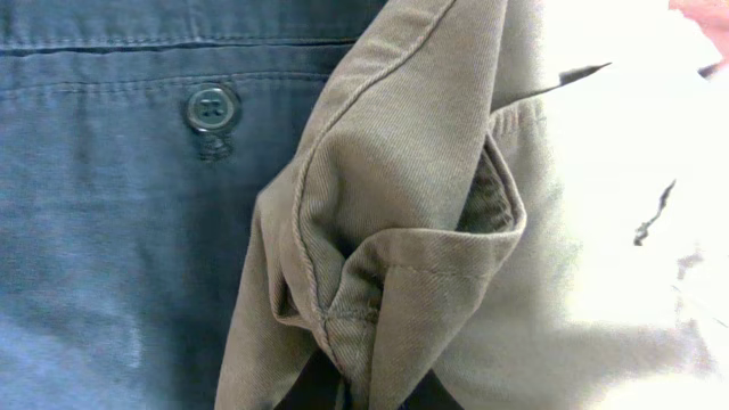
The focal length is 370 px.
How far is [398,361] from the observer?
7.1cm

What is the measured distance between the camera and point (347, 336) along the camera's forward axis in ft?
0.263

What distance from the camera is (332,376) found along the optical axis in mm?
66

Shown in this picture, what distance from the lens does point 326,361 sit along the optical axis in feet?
0.231

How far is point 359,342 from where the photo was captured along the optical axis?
0.080 metres

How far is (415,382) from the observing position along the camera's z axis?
6.4 centimetres
